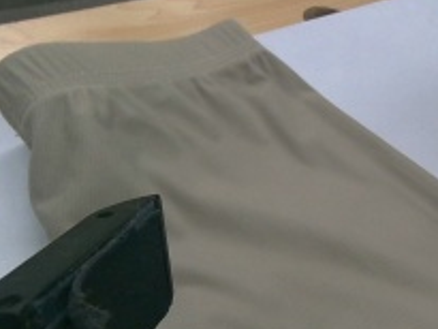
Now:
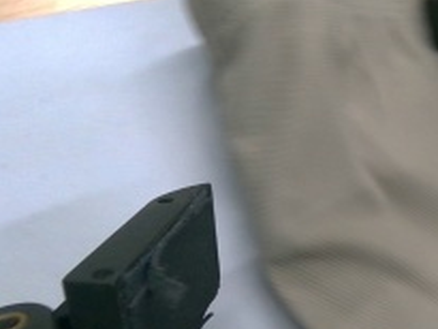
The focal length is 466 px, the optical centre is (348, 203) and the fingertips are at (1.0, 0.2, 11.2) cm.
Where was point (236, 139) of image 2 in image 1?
[38, 204]
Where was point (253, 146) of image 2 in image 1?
[49, 206]
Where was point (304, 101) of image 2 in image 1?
[99, 165]
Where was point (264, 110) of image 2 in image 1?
[56, 178]
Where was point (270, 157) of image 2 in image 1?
[63, 213]
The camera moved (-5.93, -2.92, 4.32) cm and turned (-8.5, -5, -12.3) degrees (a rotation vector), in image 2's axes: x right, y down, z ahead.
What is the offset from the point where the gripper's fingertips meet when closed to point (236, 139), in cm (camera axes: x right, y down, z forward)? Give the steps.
Match in image 1: (38, 204)
Lens distortion: small
Corrected for the turn = (38, 204) rotated by (8.5, 5, 12.3) degrees = (102, 76)
Parallax in x = 102 - 236 = -134 px
Pixels from centre = 102 - 348 = -246 px
Depth = (focal length * move right - pixels from centre * move ahead) / parallax = (466 * (-5.93) - (-246) * 4.32) / (-134) = (-2763.38 - (-1062.72)) / (-134) = -1700.66 / (-134) = 12.7 cm
Right of the camera = (x - centre x) * depth / focal length = (236 - 348) * 12.7 / 466 = -3.1 cm
Down from the camera = (y - centre y) * depth / focal length = (139 - 203) * 12.7 / 466 = -1.7 cm
Offset = (right, down, depth) - fingertips = (-3.1, -1.7, 12.7) - (1.0, 0.2, 11.2) = (-4.1, -1.9, 1.5) cm
Between the fingers? no
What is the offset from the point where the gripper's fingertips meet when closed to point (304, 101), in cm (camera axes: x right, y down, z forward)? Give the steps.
Match in image 1: (99, 165)
Lens distortion: small
Corrected for the turn = (99, 165) rotated by (8.5, 5, 12.3) degrees = (163, 50)
Parallax in x = 163 - 304 = -141 px
Pixels from centre = 163 - 348 = -185 px
Depth = (focal length * move right - pixels from centre * move ahead) / parallax = (466 * (-5.93) - (-185) * 4.32) / (-141) = (-2763.38 - (-799.2)) / (-141) = -1964.18 / (-141) = 13.9 cm
Right of the camera = (x - centre x) * depth / focal length = (304 - 348) * 13.9 / 466 = -1.3 cm
Down from the camera = (y - centre y) * depth / focal length = (101 - 203) * 13.9 / 466 = -3.0 cm
Offset = (right, down, depth) - fingertips = (-1.3, -3.0, 13.9) - (1.0, 0.2, 11.2) = (-2.3, -3.2, 2.7) cm
Between the fingers? no
